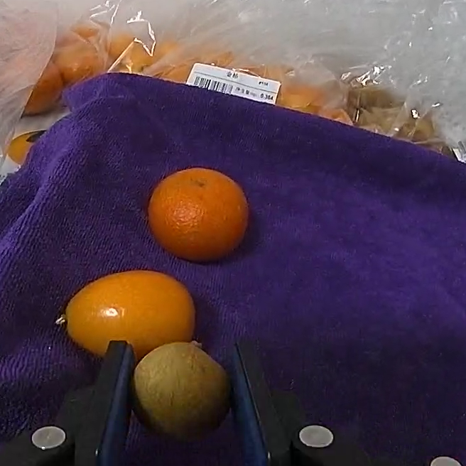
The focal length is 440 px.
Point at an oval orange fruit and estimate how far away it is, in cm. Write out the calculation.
Location: (196, 209)
Edges: (148, 214), (248, 214)
Apparent span = 248 - 148 = 100 px
Real span ≈ 4.1 cm
Depth = focal length · real span / apparent span = 440 · 4.1 / 100 = 18.0 cm
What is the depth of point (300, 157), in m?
0.23
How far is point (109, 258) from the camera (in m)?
0.17
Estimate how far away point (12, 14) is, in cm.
24.9
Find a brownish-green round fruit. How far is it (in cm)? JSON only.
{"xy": [180, 393], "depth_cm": 9.8}
